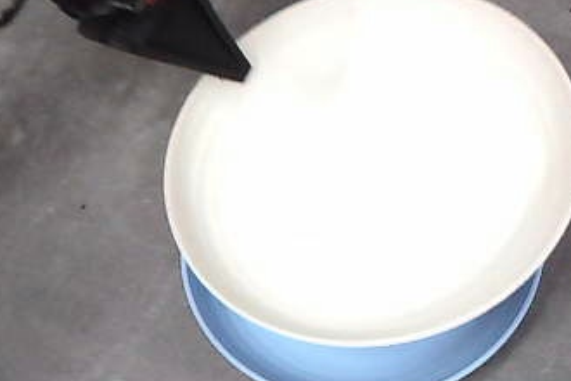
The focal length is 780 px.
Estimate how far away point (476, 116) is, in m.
0.403
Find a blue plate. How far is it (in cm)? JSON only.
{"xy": [359, 364], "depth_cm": 41.5}
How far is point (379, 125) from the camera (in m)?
0.422
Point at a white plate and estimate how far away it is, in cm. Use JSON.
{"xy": [378, 156], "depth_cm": 42.0}
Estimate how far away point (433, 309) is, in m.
0.379
